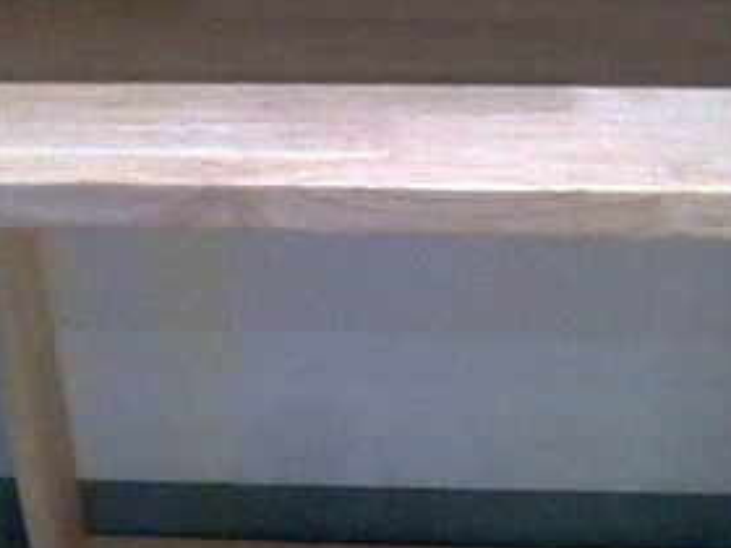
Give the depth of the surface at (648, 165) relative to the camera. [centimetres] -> 34.0 centimetres
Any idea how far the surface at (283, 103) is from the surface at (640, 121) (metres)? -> 0.131 metres
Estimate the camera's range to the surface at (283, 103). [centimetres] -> 40.0 centimetres
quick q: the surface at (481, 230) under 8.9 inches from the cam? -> No
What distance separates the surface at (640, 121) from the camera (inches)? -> 15.0 inches
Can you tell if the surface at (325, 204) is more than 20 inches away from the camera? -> No
